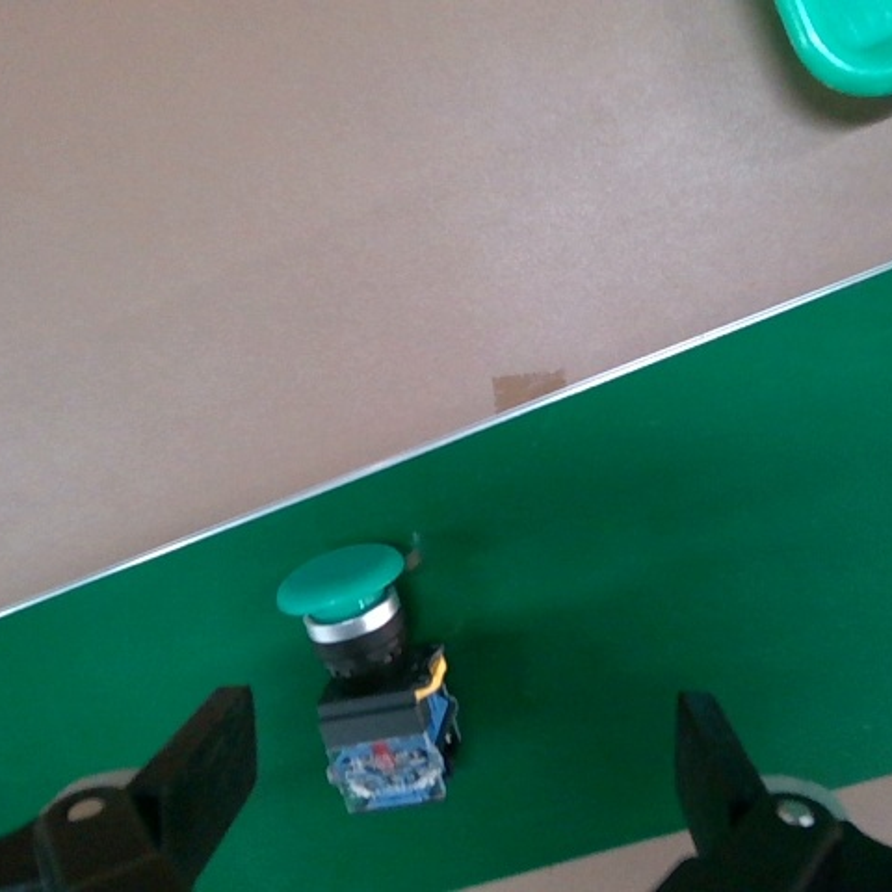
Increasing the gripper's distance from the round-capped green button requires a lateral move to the right.
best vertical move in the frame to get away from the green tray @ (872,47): down
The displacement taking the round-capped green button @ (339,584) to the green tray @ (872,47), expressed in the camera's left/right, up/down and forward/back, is 17.8cm right, 18.2cm up and 3.4cm forward.
